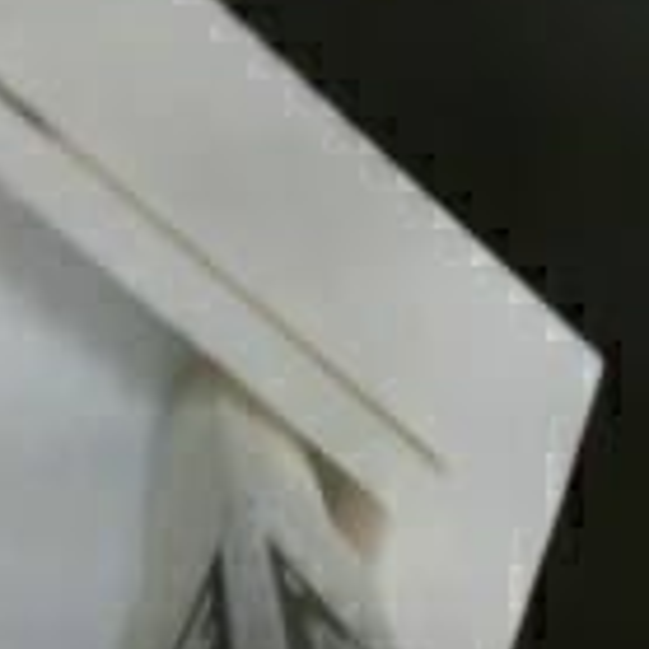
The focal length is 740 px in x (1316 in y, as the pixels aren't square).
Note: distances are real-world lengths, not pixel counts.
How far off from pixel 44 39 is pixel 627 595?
0.452 feet

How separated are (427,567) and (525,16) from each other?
2.49 inches

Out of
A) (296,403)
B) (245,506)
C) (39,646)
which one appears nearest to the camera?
(245,506)

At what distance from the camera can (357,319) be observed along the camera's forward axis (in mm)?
120

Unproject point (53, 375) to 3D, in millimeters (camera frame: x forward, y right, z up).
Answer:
(135, -51, -5)

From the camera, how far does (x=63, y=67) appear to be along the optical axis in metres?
0.105

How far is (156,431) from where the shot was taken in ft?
0.461

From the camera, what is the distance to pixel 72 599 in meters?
0.141

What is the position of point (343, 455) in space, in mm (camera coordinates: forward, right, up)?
(122, 3, -12)

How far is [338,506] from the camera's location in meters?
0.127

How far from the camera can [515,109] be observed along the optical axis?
14.9 cm

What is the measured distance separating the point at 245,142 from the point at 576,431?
6.4 centimetres

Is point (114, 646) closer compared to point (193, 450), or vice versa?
point (193, 450)

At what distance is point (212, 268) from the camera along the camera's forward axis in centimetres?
11.4

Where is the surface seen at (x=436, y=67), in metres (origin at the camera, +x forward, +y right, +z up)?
(0.145, 0.021, 0.028)

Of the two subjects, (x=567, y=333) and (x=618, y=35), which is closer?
(x=567, y=333)

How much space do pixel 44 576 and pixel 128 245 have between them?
5.2 cm

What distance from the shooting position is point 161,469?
0.437 ft

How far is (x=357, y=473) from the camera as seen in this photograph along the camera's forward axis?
0.403 ft

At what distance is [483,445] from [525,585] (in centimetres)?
1.7

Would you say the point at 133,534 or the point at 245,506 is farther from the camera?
the point at 133,534

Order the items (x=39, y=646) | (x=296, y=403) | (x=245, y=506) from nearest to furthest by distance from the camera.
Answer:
(x=245, y=506) → (x=296, y=403) → (x=39, y=646)

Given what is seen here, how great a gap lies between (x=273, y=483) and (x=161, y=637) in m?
0.022
